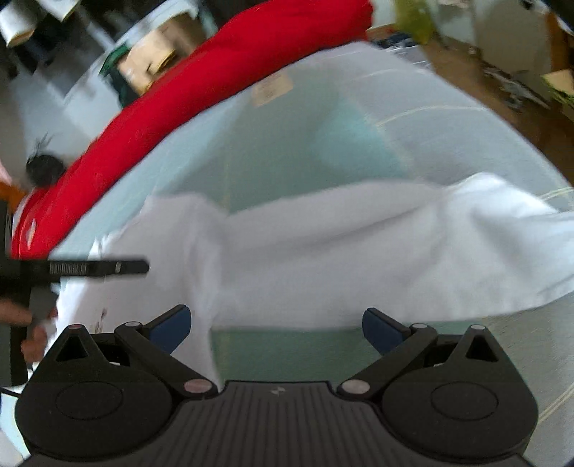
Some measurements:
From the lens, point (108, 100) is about 178.7 cm away.
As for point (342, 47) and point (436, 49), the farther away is point (436, 49).
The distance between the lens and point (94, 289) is 34.2 cm.
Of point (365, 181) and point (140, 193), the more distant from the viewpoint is point (140, 193).
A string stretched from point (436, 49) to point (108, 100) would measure 270.1 cm.
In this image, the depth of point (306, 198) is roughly 23.9 cm.
